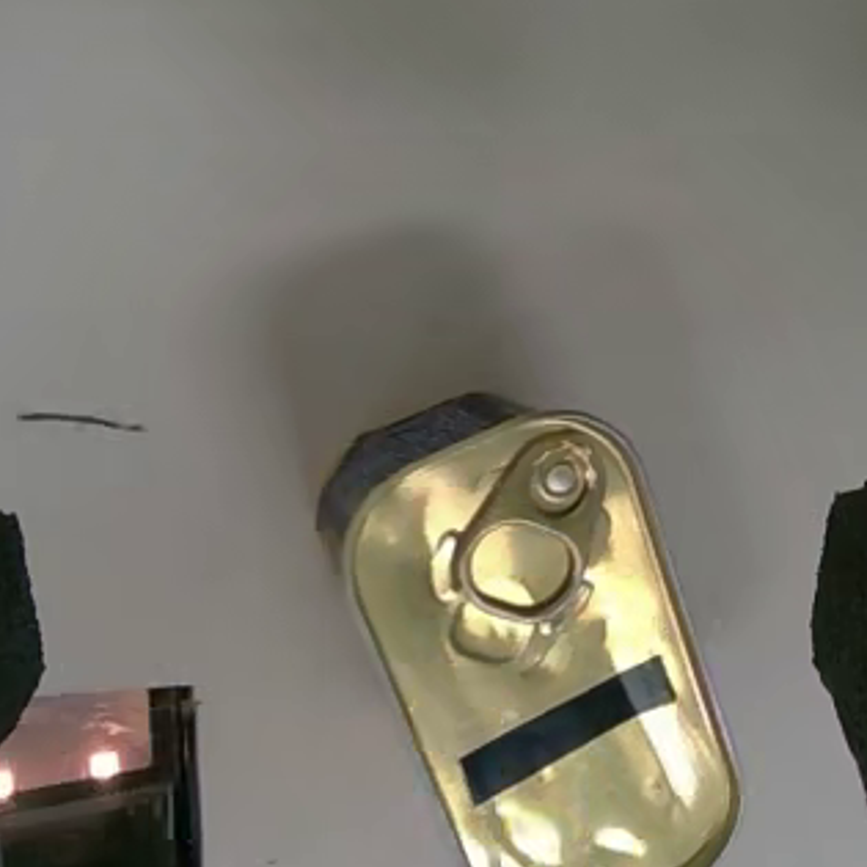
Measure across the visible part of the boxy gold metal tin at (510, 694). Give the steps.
True size ≈ 4.8 cm
Edge pixels: (415, 736), (683, 621)
Size in pixels = √((683 - 415)² + (736 - 621)²) = 292 px
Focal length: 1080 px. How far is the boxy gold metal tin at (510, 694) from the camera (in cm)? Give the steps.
Distance from the camera = focal length · true size / size in pixels = 1080 · 4.8 / 292 = 17.8 cm
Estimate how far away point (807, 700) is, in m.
0.26
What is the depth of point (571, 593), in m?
0.17
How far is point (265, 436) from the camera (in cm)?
21.0
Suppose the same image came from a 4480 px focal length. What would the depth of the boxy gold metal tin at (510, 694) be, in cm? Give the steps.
Distance from the camera = focal length · true size / size in pixels = 4480 · 4.8 / 292 = 73.6 cm
